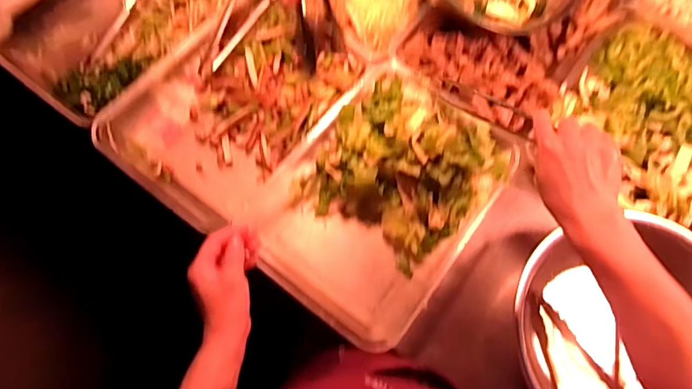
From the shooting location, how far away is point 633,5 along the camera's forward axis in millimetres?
706

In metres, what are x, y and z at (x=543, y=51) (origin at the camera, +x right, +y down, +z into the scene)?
(0.324, -0.235, 0.726)

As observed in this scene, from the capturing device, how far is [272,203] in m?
0.673

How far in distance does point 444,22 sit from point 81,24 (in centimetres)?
61.0

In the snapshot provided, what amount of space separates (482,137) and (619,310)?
0.930ft

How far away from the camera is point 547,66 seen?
2.404ft

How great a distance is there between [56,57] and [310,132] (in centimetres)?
45.2

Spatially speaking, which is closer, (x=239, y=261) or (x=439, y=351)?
(x=239, y=261)

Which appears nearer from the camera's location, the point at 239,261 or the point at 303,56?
the point at 239,261

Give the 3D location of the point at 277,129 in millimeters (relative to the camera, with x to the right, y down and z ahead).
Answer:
(-103, -100, 715)

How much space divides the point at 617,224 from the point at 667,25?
51.4cm

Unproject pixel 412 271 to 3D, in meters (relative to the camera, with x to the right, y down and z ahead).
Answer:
(0.094, 0.105, 0.646)

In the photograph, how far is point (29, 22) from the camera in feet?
2.559

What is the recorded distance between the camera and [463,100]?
67.6 centimetres

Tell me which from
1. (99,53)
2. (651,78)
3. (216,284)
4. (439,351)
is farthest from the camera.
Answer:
(99,53)

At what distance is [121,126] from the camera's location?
0.716 metres

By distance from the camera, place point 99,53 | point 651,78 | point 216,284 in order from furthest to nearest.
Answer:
point 99,53
point 651,78
point 216,284

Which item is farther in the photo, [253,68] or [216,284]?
[253,68]

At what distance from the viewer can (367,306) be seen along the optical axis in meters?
0.633

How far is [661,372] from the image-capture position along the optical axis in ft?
1.223

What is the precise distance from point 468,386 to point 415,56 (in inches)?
19.52

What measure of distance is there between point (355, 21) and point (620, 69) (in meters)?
0.437

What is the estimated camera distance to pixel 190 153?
722 millimetres
